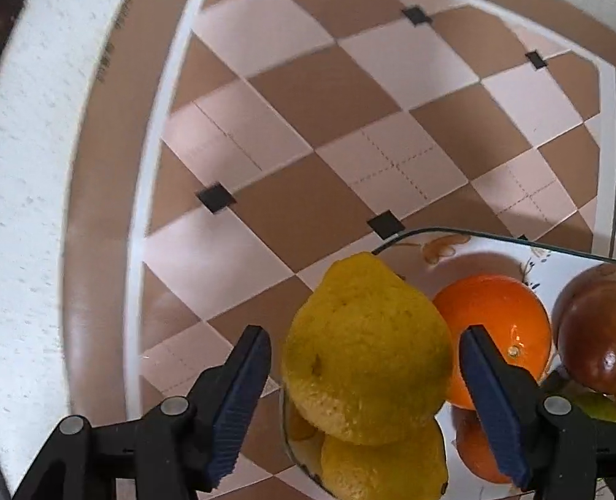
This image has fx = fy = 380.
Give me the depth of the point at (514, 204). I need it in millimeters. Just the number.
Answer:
186
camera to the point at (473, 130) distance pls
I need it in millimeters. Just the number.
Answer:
181
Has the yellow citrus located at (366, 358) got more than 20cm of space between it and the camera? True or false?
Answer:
False
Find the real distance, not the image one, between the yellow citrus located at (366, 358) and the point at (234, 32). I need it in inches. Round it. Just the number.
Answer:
7
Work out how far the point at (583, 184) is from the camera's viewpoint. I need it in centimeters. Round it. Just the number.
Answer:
19
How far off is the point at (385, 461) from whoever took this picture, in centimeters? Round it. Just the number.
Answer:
13
